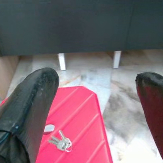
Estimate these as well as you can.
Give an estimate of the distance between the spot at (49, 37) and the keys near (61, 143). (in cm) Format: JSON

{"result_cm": 70.2}

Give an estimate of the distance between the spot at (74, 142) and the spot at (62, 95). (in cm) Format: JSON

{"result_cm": 14.3}

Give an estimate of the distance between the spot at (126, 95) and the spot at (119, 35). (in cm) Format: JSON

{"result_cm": 37.7}

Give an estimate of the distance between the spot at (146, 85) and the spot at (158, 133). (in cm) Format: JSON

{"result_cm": 2.6}

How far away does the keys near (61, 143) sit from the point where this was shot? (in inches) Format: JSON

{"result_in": 12.7}

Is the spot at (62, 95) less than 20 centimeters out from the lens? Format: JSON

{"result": false}

